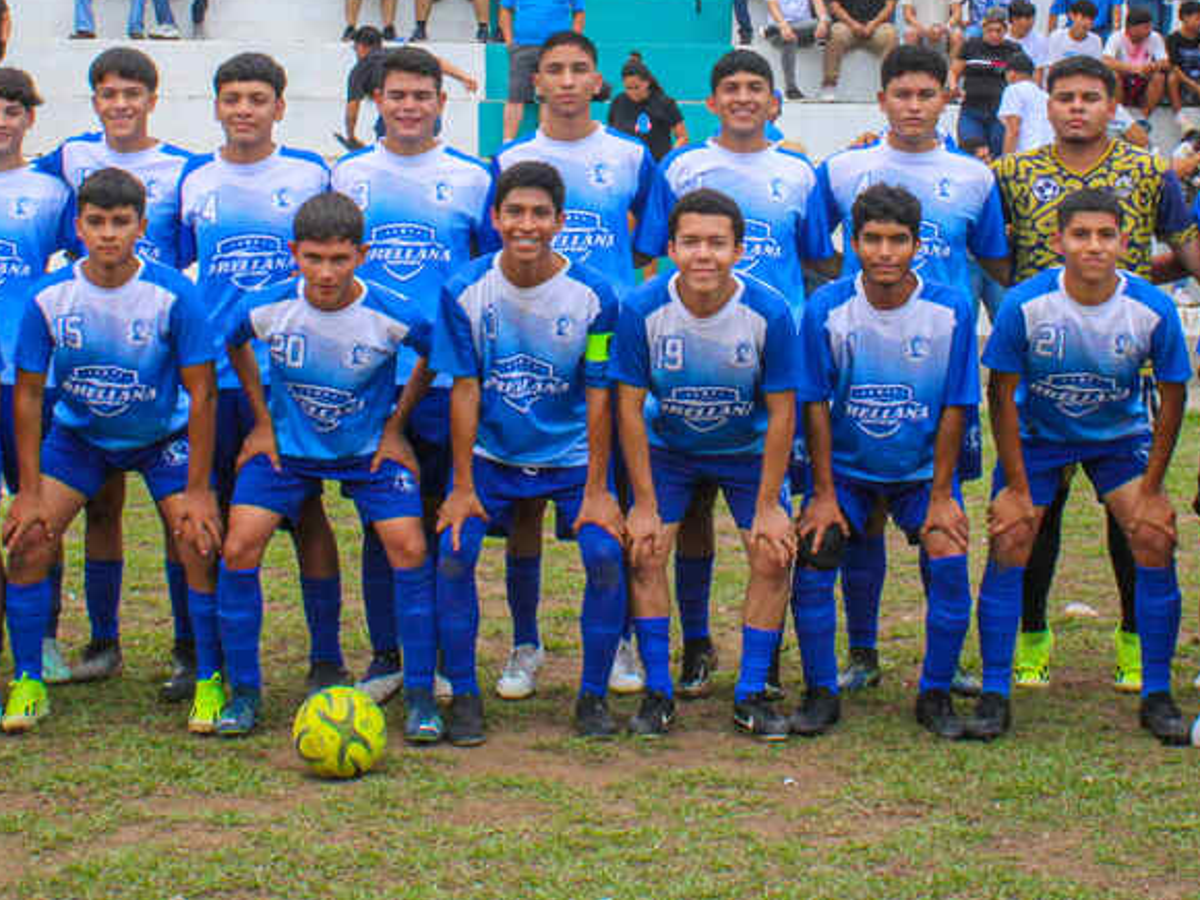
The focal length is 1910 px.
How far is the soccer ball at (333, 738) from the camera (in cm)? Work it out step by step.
Opposite edges: (290, 732), (387, 732)
Actual span: about 30.2 cm
Apparent span = 387 - 290 = 97 px
Depth = focal length * actual span / apparent span = 1910 * 30.2 / 97 = 594.7 cm
